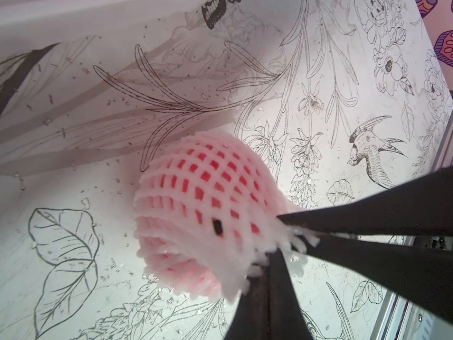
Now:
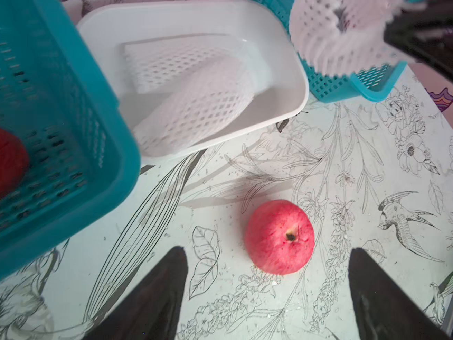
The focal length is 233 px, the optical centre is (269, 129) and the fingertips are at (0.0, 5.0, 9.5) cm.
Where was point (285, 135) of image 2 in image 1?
[220, 34]
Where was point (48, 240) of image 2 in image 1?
out of view
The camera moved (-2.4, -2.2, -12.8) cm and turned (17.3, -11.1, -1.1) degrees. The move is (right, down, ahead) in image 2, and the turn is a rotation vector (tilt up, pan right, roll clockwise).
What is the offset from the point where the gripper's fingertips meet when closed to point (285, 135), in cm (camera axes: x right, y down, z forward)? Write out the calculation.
Match in image 1: (220, 34)
Lens distortion: small, but non-square pixels can throw off triangulation
Depth ≈ 35.2 cm
Right of the camera = (x - centre x) × depth / focal length = (285 - 269) × 35.2 / 233 = 2.4 cm
Down from the camera = (y - centre y) × depth / focal length = (135 - 129) × 35.2 / 233 = 0.9 cm
From the fingertips = (right, down, depth) - fingertips = (2.4, 0.9, 35.2) - (0.0, 5.0, 9.5) = (2.4, -4.1, 25.7) cm
Between the fingers? no
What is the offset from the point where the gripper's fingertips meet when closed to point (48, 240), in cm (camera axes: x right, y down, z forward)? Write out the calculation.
Match in image 1: out of view, so can't triangulate
Depth ≈ 13.8 cm
Right of the camera ≈ -13.1 cm
Down from the camera ≈ 6.2 cm
From the fingertips = (right, down, depth) - fingertips = (-13.1, 6.2, 13.8) - (0.0, 5.0, 9.5) = (-13.1, 1.2, 4.3) cm
Between the fingers? no
